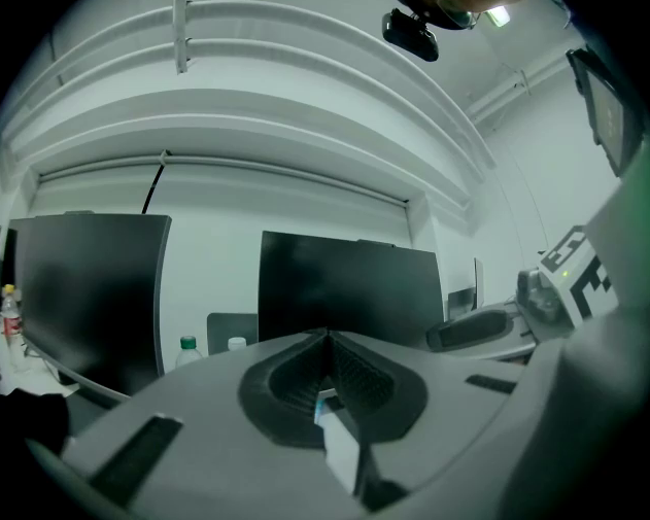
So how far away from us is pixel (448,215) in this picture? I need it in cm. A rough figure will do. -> ~118 cm.
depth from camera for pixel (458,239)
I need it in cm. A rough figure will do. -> ~119 cm.
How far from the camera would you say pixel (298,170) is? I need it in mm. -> ~826 mm.
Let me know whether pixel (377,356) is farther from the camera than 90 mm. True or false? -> False.
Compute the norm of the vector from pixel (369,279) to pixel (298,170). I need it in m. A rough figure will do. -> ~0.80 m.
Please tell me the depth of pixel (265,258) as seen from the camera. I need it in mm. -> ~257 mm.
